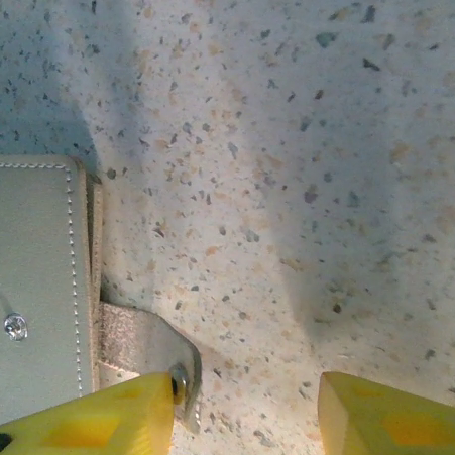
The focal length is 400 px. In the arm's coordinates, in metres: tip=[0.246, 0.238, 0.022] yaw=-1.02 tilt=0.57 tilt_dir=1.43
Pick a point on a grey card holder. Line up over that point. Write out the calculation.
Grey card holder: pixel (17, 246)
Spot straight below the gripper: (267, 371)
Gap right in the picture ≈ -0.076 m
Gap up in the picture ≈ 0.033 m
Picture right, in the arm's axes = (cos(yaw), sin(yaw)) = (cos(-1.02), sin(-1.02)) = (0.523, -0.852)
Picture up, in the arm's axes = (-sin(yaw), cos(yaw)) = (0.852, 0.523)
Move = gap right × picture right + gap up × picture up = -0.076 × (0.523, -0.852) + 0.033 × (0.852, 0.523) = (-0.012, 0.082) m
New position = tip + move = (0.246, 0.238) + (-0.012, 0.082) = (0.234, 0.320) m
Length of the move = √((-0.012)² + 0.082²) = 0.083 m
Lined up before moving (within 0.02 m)? 0.083 ≥ 0.02, so no
